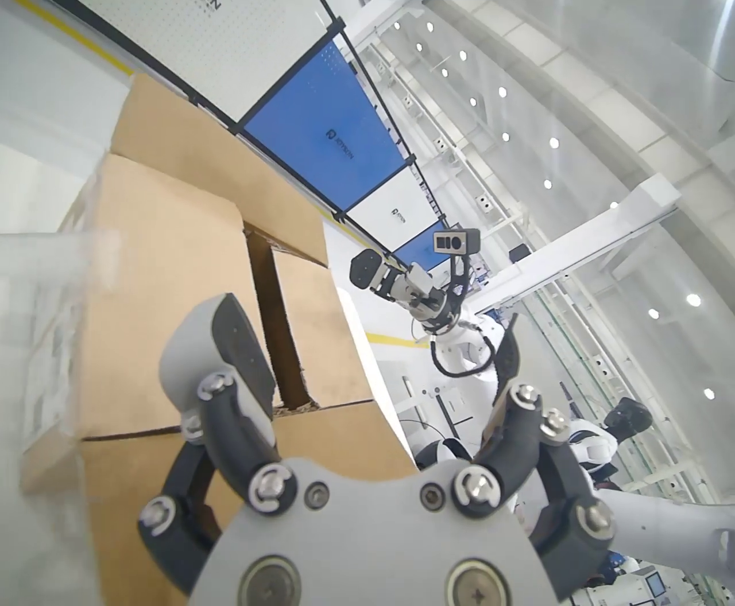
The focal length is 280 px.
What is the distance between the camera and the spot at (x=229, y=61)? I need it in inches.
68.7 inches or so.
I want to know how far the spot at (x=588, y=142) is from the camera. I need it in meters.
Roughly 7.240 meters.
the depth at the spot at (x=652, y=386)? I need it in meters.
Maybe 7.303 meters.
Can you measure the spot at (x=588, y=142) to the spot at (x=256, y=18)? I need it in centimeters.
About 913.8 centimeters.
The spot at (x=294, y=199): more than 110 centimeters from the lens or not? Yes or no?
no
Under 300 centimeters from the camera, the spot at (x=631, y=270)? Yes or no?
no
